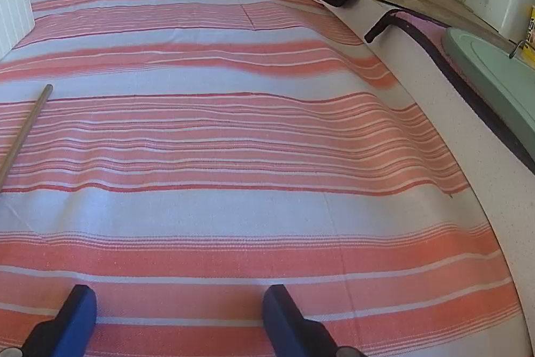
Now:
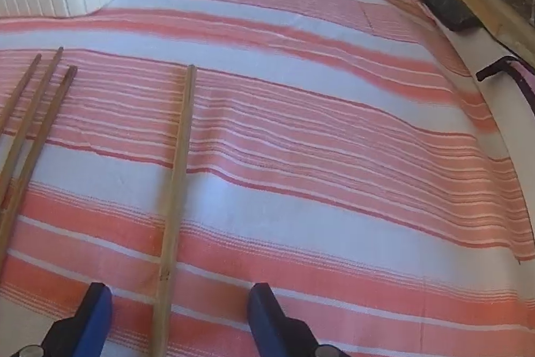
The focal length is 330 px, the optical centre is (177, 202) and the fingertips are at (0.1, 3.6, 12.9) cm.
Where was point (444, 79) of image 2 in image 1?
[331, 51]
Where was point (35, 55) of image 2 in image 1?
out of view
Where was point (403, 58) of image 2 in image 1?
[286, 42]
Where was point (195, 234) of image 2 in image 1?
[83, 244]
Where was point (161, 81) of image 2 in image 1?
[48, 117]
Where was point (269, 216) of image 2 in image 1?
[154, 212]
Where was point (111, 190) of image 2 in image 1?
[8, 221]
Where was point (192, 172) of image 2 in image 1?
[76, 189]
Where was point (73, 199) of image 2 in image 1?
out of view
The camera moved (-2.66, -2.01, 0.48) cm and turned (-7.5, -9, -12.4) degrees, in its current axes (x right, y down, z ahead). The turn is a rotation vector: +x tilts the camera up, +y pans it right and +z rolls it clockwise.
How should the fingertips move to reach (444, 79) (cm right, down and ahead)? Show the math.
Match in image 1: (331, 51)
Lens distortion: too large to triangulate
Estimated depth ~ 18.6 cm
Right of the camera ~ 21.4 cm
Down from the camera ~ -9.9 cm
Offset = (right, down, depth) - fingertips = (21.4, -9.9, 18.6) - (0.1, 3.6, 12.9) = (21.3, -13.5, 5.7) cm
Would the fingertips close on that exact spot? no
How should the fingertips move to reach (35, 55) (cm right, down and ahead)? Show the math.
Match in image 1: out of view, so can't triangulate
Estimated depth ~ 21.2 cm
Right of the camera ~ -10.6 cm
Down from the camera ~ -11.0 cm
Offset = (right, down, depth) - fingertips = (-10.6, -11.0, 21.2) - (0.1, 3.6, 12.9) = (-10.7, -14.6, 8.3) cm
Would the fingertips close on that exact spot? no
